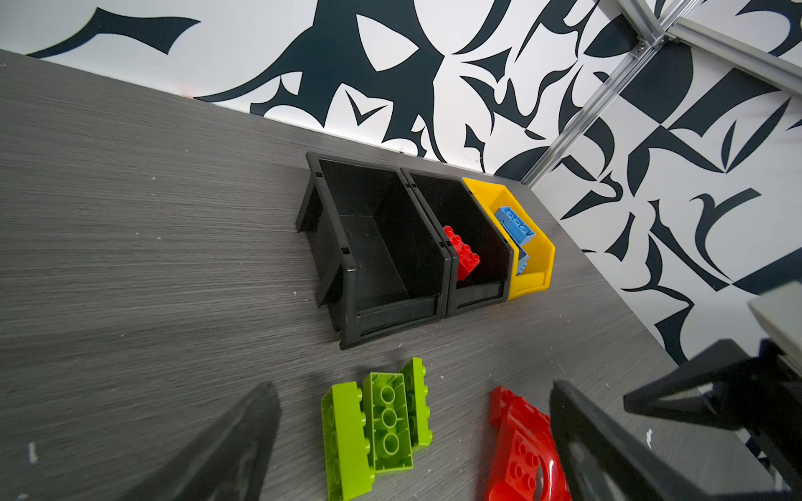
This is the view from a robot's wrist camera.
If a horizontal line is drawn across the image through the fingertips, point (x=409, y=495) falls below it.
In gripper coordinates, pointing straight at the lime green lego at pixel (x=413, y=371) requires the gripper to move down.
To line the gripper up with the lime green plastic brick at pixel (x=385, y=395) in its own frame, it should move 19 mm left and 127 mm down.
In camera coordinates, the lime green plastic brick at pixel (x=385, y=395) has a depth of 235 mm.
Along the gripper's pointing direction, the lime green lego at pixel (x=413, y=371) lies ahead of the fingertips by 109 mm.
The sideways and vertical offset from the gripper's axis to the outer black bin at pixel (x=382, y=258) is 33 mm left and 92 mm down.
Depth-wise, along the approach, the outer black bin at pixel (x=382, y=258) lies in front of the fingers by 249 mm.
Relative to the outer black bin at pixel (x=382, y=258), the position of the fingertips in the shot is lower.
